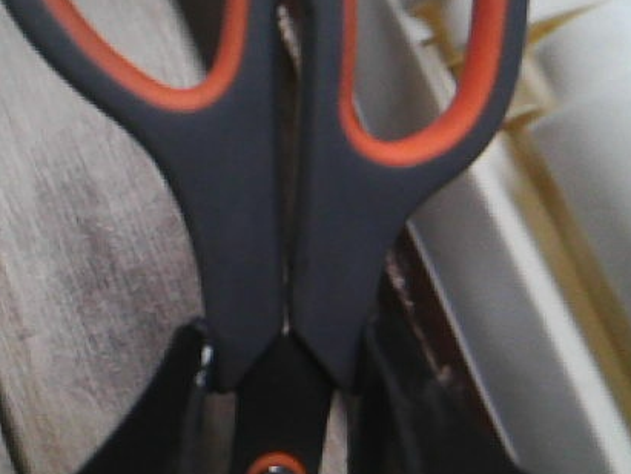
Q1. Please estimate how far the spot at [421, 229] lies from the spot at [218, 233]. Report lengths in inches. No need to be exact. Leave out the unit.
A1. 3

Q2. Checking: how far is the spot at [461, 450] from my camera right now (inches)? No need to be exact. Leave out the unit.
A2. 3

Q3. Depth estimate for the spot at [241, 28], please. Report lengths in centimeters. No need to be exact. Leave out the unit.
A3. 10

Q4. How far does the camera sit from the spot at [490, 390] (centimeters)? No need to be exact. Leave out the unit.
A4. 17

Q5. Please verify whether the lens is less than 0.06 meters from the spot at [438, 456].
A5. no

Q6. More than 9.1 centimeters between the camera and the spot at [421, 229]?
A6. yes

